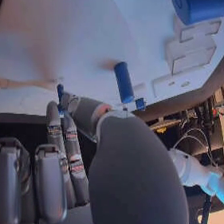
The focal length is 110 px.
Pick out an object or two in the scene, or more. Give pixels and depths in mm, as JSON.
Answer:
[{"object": "blue peg", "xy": [123, 84], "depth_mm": 125}]

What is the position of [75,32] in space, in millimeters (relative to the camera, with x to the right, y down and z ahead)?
(-31, -62, 90)

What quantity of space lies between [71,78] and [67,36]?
62 millimetres

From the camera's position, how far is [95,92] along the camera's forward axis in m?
0.206

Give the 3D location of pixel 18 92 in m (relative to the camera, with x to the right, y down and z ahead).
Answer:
(-0.132, -0.030, 0.118)

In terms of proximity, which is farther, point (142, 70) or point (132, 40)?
point (142, 70)

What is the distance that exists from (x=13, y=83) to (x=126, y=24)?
0.141 meters

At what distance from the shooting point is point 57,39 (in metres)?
0.088

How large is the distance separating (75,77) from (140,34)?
96 millimetres

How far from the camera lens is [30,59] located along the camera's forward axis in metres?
0.089

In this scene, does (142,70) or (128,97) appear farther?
(142,70)

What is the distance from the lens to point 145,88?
0.237 metres

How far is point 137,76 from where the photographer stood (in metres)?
0.191

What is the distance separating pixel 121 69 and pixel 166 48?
0.071 meters

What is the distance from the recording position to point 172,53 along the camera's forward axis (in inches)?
5.11

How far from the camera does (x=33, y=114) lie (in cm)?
19.0

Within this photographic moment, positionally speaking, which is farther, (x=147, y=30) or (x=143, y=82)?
(x=143, y=82)

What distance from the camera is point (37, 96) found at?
5.84 inches
